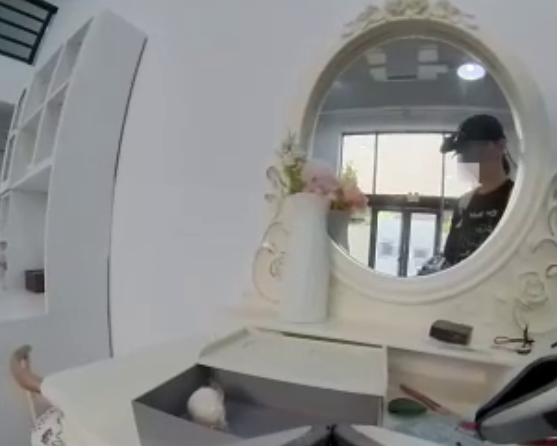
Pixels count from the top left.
the box located at 226,419 observed depth = 27.8 cm.
proximity winner pixel 121,406 vs pixel 526,173 = Pixel 121,406.
range offset pixel 259,50 behind pixel 297,298 = 30.2 cm.
pixel 415,95 camera distance = 57.5 cm.
range to pixel 371,350 = 35.4 cm.
pixel 445,334 depth value = 36.3 cm.
